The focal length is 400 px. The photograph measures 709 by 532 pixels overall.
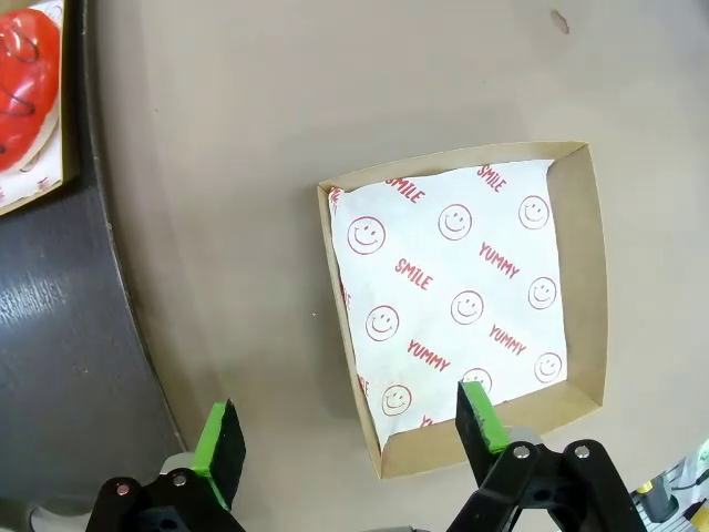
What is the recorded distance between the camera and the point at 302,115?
0.181m

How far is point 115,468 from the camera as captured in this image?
19.8cm

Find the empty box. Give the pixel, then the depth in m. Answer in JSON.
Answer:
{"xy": [585, 277], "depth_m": 0.190}

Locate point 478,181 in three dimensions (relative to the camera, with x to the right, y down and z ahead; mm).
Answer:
(62, -45, 190)

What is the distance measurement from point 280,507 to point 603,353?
0.208 meters

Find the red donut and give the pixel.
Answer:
(21, 68)

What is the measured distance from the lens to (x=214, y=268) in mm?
188

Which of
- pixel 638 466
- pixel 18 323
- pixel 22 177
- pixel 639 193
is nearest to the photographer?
pixel 22 177

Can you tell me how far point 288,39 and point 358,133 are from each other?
6.0cm

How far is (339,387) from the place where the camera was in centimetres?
20.3

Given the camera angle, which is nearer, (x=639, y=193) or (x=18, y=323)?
(x=18, y=323)

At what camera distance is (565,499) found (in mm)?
82

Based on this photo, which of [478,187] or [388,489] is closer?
[478,187]

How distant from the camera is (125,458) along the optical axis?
197 mm

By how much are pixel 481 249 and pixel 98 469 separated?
0.266m

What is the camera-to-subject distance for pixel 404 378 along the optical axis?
0.676ft

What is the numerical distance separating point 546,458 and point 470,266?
0.120 m

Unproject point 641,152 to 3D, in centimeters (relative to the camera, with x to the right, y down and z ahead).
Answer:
(18.1, -7.5, 19.8)

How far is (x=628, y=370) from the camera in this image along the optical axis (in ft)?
0.724
